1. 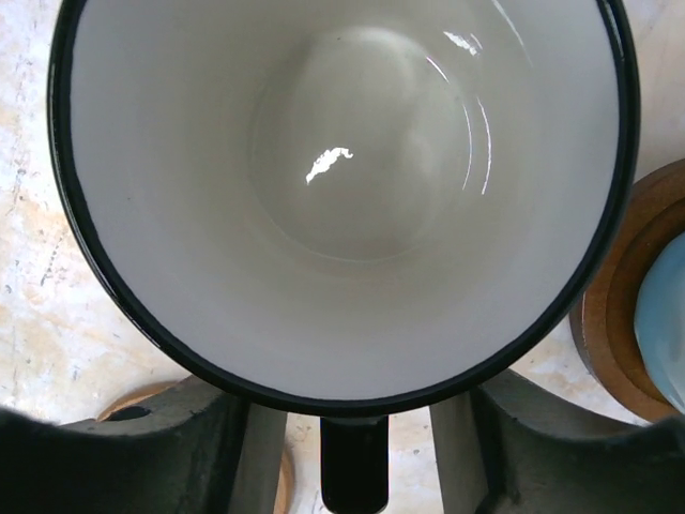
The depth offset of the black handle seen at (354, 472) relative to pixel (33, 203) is -8 cm.
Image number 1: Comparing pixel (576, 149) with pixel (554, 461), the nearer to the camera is pixel (554, 461).
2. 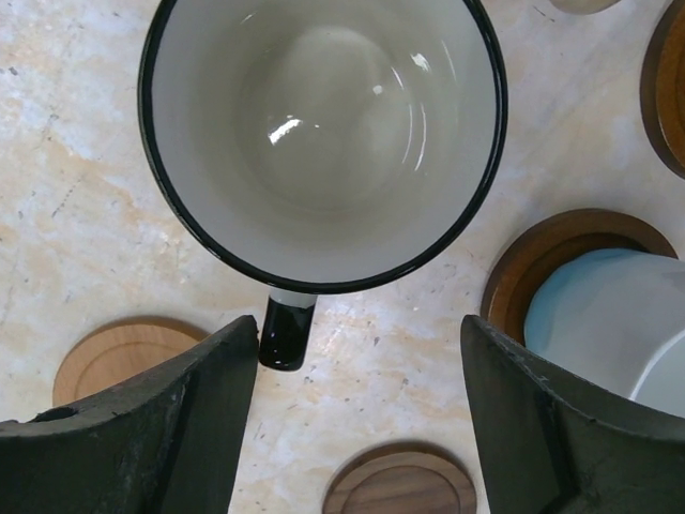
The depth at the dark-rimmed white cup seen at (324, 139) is 21 cm.
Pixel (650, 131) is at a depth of 22 cm.
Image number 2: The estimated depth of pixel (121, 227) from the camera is 22 cm.
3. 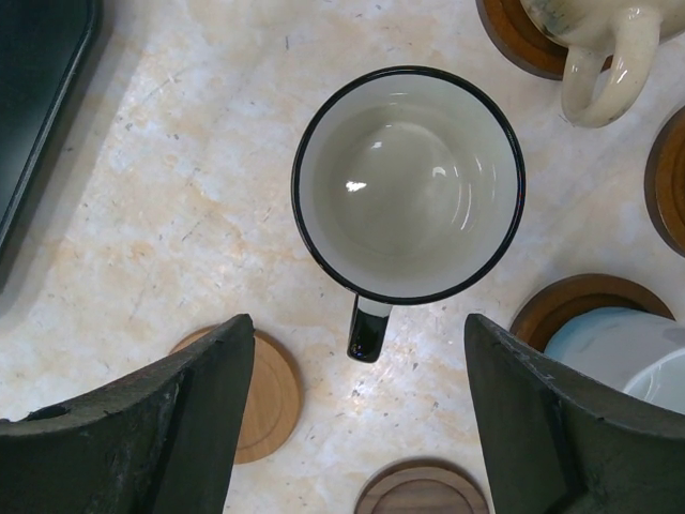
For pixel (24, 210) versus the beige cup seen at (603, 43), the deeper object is pixel (24, 210).
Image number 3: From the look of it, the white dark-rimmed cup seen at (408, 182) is 27 cm from the camera.
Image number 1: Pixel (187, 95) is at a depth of 11 cm.
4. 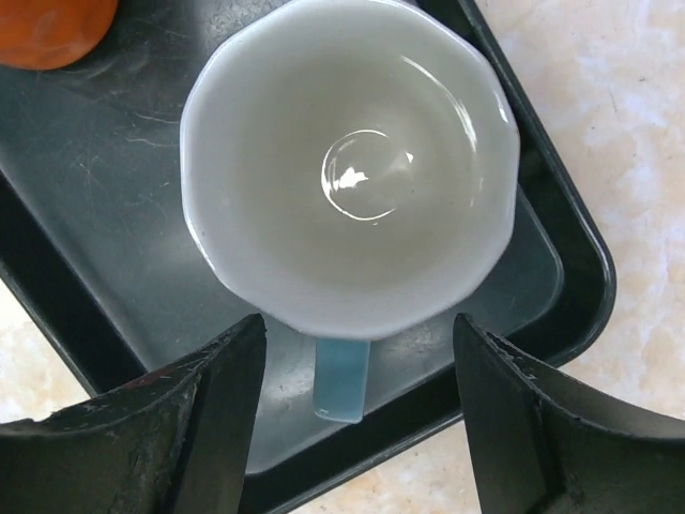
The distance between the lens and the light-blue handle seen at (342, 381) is 13 cm.
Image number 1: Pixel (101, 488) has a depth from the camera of 5 cm.
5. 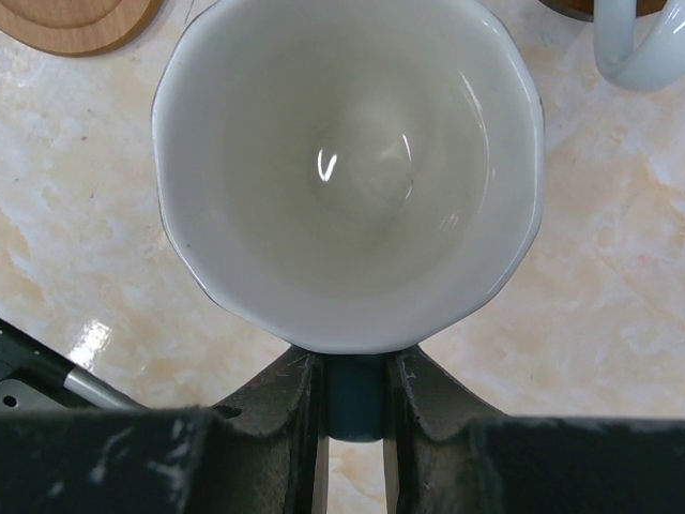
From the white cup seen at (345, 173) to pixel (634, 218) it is 16 cm.
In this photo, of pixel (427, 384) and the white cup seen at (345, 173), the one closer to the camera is pixel (427, 384).
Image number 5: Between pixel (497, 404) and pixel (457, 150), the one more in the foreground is pixel (457, 150).
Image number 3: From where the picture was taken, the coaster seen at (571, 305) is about 27 cm away.
